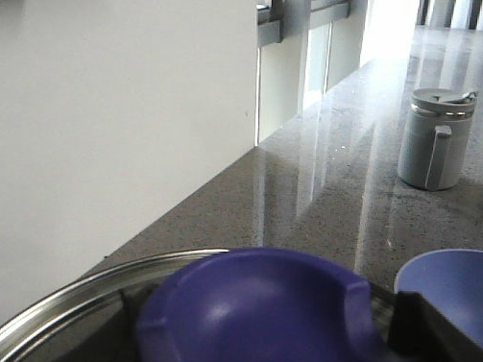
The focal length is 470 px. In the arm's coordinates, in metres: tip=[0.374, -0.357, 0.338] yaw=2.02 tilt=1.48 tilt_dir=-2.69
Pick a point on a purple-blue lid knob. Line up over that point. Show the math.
Purple-blue lid knob: at (263, 351)
Where the gripper would land: (281, 321)
Gap right in the image ≈ -0.003 m
Gap up in the image ≈ -0.021 m
Image right, in the arm's axes = (cos(yaw), sin(yaw)) = (cos(2.02), sin(2.02)) = (-0.434, 0.901)
Image up, in the arm's axes = (-sin(yaw), cos(yaw)) = (-0.901, -0.434)
Move = gap right * image right + gap up * image up = -0.003 * (-0.434, 0.901) + (-0.021) * (-0.901, -0.434) = (0.020, 0.006) m
New position = tip + move = (0.374, -0.357) + (0.020, 0.006) = (0.394, -0.351) m
Distance to move = sqrt(0.020^2 + 0.006^2) = 0.021 m
Lined up already (within 0.02 m)? 0.021 >= 0.02, so no
